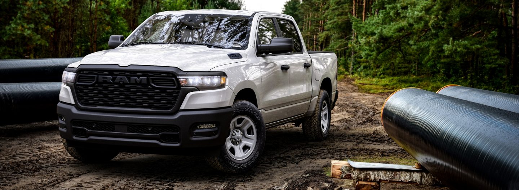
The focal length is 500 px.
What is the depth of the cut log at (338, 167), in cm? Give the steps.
Opposite edges: (330, 165), (350, 165)
Physical span ~ 19.1 cm
Span in pixels = 350 - 330 = 20 px
Distance from the camera = focal length * physical span / span in pixels = 500 * 19.1 / 20 = 477.5 cm
